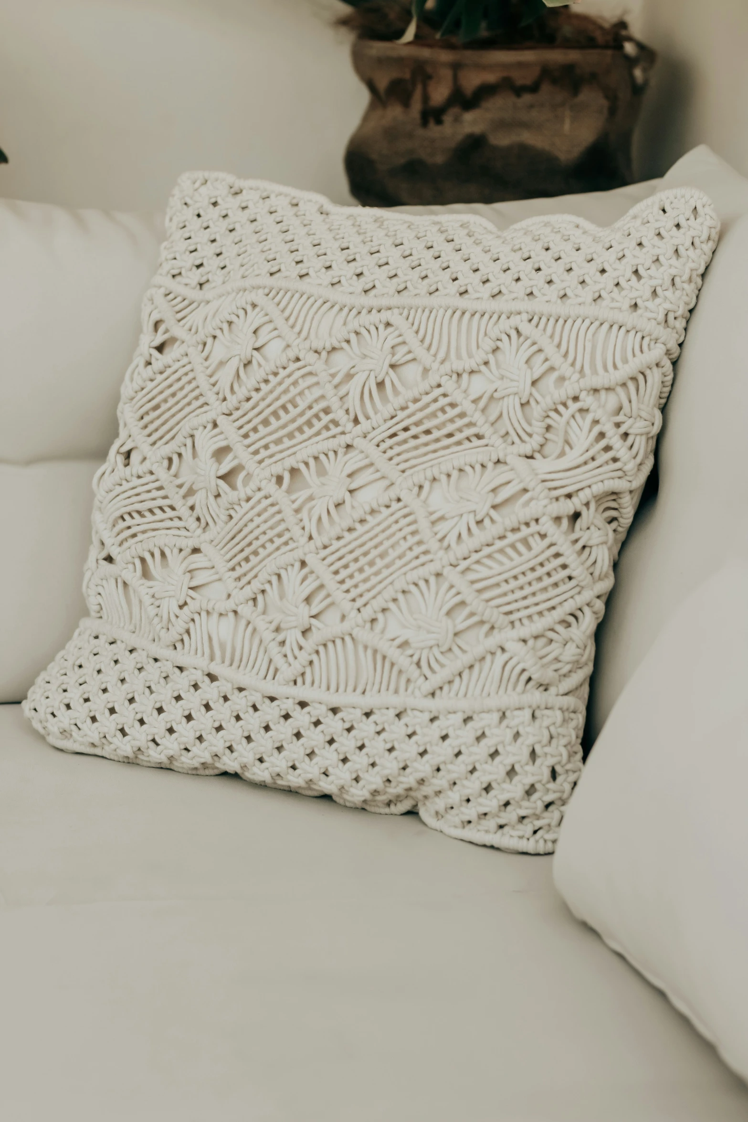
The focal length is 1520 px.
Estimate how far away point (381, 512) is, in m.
1.094
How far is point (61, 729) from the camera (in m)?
1.154
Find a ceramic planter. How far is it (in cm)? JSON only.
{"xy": [493, 122], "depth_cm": 145.4}
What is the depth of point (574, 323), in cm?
107.9
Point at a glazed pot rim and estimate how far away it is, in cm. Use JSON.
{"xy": [488, 53], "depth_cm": 143.4}
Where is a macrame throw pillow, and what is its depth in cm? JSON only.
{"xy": [373, 499], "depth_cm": 109.7}
